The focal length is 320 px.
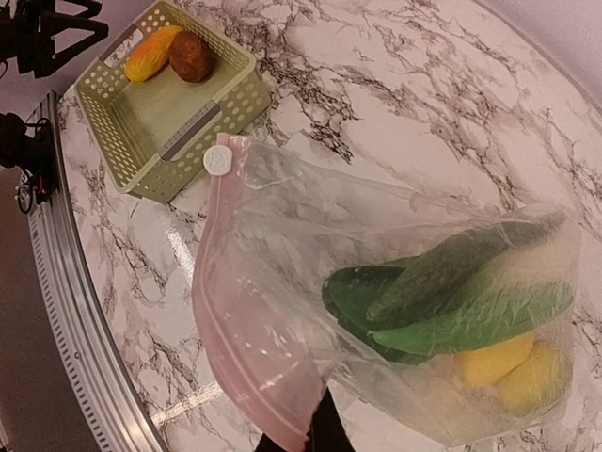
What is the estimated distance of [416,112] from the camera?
33.9 centimetres

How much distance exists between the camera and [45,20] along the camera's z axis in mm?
195

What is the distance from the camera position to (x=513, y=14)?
0.32 m

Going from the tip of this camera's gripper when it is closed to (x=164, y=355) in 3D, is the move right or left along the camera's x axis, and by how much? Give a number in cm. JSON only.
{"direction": "left", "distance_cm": 15.8}

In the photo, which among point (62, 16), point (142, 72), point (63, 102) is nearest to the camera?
point (62, 16)

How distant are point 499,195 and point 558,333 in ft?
0.50

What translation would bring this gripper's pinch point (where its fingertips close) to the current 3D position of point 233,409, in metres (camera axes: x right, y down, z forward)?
(-0.067, 0.154, 0.223)

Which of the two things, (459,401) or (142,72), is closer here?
(459,401)

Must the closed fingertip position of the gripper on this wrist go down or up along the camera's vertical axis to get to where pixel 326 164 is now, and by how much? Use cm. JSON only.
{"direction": "up", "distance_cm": 11.7}

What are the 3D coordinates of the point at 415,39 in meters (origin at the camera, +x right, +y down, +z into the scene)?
(0.162, -0.244, 0.362)

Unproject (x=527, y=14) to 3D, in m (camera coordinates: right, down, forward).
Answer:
(0.325, -0.289, 0.303)

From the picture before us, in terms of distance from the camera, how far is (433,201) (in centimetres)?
31.2

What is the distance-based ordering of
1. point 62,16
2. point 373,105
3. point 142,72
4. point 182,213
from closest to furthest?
point 62,16 < point 373,105 < point 182,213 < point 142,72

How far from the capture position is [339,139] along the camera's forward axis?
1.167 feet

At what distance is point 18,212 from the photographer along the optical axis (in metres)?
0.52

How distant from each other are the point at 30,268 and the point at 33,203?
131 mm

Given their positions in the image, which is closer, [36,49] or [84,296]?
[36,49]

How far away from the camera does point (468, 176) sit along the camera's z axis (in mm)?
307

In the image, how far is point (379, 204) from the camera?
0.33 metres

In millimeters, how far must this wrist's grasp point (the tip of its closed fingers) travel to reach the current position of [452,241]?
251

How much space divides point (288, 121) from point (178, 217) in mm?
179

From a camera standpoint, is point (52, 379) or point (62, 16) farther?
point (52, 379)

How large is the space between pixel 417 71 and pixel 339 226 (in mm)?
219

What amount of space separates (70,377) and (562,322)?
642mm

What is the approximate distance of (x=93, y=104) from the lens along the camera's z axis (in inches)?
17.00

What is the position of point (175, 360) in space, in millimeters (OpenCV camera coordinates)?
(-140, 163, 347)

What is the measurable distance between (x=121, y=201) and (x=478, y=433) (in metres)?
0.53
